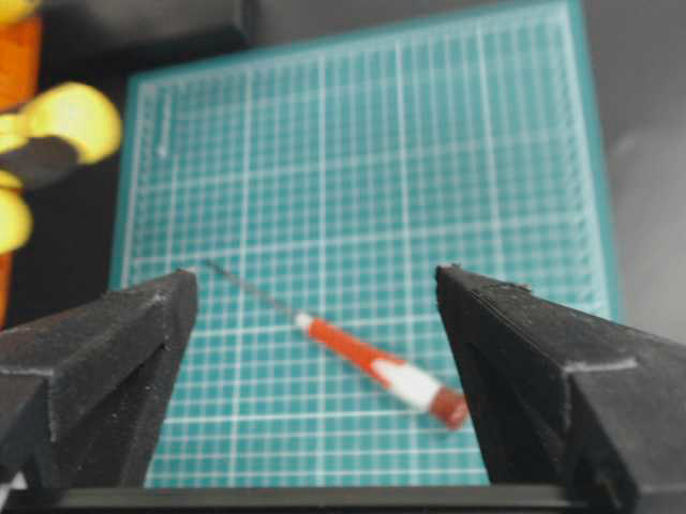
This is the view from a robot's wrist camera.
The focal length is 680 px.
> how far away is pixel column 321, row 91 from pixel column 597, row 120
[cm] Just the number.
17.3
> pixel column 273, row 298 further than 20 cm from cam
yes
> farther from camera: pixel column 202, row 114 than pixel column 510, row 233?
yes
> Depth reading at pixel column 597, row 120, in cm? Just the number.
39.7
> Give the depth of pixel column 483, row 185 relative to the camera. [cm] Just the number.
39.9
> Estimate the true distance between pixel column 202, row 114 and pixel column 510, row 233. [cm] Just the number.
22.4
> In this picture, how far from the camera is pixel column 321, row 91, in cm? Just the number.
45.0
